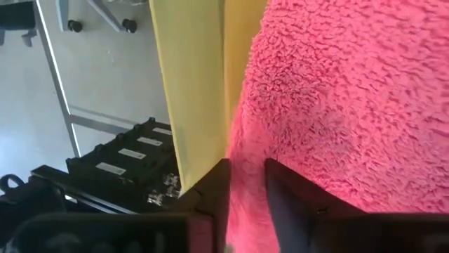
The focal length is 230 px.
With the gripper at the image centre, which of its sides is less likely to bump the small white tag at (144,140), left or right?

right

Gripper's leading side when heading for the small white tag at (144,140), camera view: left or right?

left

